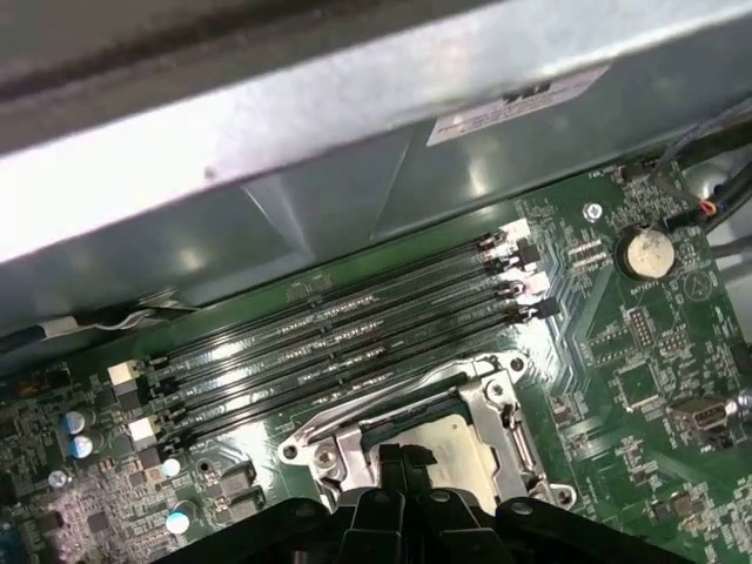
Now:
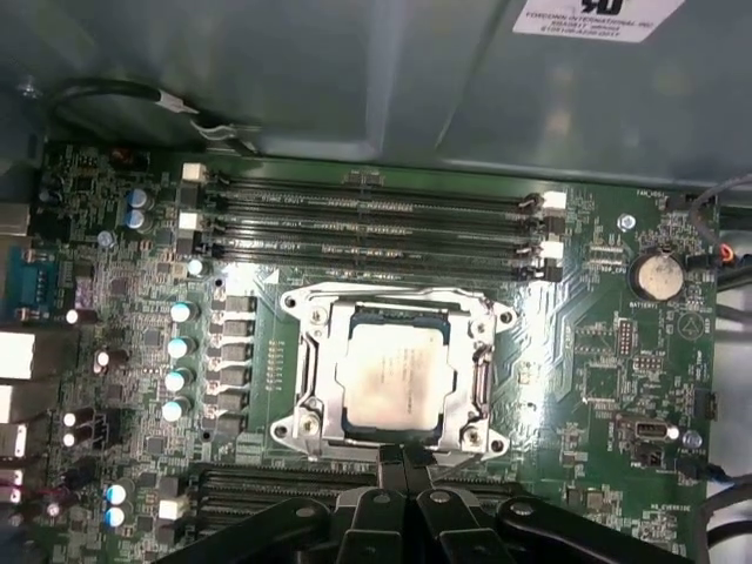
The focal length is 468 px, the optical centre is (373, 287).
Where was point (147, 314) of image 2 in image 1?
[142, 535]
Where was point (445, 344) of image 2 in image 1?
[470, 424]
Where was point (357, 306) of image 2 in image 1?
[362, 425]
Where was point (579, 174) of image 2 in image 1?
[527, 186]
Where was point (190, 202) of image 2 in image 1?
[134, 406]
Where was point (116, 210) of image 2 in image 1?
[57, 441]
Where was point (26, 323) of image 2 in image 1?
out of view
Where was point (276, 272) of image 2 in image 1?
[261, 426]
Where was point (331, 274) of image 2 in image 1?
[320, 402]
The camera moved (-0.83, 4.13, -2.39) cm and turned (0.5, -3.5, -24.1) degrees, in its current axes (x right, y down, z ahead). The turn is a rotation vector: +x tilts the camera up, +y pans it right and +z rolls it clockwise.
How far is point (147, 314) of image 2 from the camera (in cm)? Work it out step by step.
Same point in image 1: (142, 535)
Lens distortion: small
With the camera's turn undone = (142, 535) rotated by (-0.5, 3.5, 24.1) degrees = (97, 425)
Parallax in y = 425 − 314 = 111 px
Pixels from centre = 425 − 287 = 138 px
Depth = (focal length × move down − pixels from centre × move ahead) / parallax = (468 × 4.13 − 138 × (-2.39)) / 111 = (1932.84 − (-329.82)) / 111 = 2262.66 / 111 = 20.4 cm
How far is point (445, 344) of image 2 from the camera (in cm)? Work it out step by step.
Same point in image 1: (470, 424)
Lens distortion: small
With the camera's turn undone = (470, 424) rotated by (-0.5, 3.5, 24.1) degrees = (433, 464)
Parallax in y = 464 − 344 = 120 px
Pixels from centre = 464 − 287 = 177 px
Depth = (focal length × move down − pixels from centre × move ahead) / parallax = (468 × 4.13 − 177 × (-2.39)) / 120 = (1932.84 − (-423.03)) / 120 = 2355.87 / 120 = 19.6 cm
